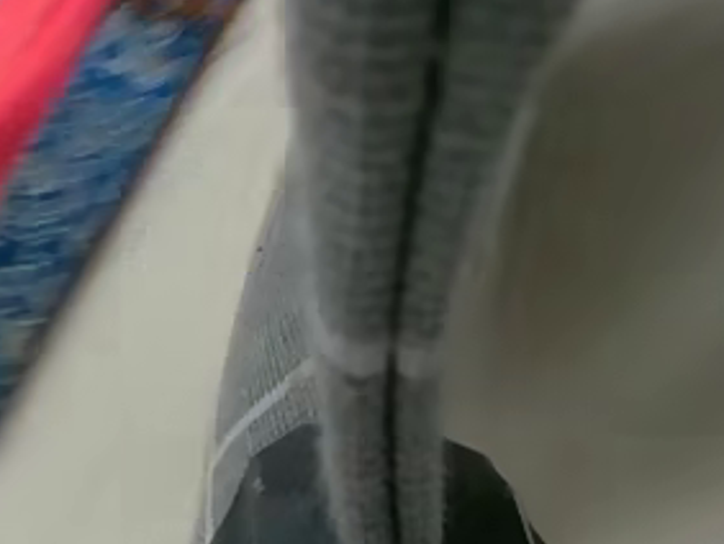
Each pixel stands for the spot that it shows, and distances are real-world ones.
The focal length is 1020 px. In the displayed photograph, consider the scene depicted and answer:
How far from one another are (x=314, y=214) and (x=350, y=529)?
0.066ft

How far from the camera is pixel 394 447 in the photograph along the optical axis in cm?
6.1

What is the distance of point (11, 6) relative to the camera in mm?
515

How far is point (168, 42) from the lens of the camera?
15.88 inches

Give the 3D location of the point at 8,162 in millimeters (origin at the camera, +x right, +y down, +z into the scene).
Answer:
(-148, -46, 422)

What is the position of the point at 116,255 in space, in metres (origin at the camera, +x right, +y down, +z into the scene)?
(-0.087, -0.006, 0.356)

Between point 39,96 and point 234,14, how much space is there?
88 millimetres

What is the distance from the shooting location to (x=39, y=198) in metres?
0.366

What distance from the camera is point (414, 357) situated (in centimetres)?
5.9

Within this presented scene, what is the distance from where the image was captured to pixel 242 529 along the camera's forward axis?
0.222 ft

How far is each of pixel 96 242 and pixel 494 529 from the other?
318mm

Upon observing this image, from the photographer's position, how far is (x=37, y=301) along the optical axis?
1.141ft

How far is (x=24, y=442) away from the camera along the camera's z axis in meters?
0.315

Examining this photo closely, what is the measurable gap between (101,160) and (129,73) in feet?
0.131

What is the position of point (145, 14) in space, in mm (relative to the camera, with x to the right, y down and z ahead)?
(-86, -100, 406)

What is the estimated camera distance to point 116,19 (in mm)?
410
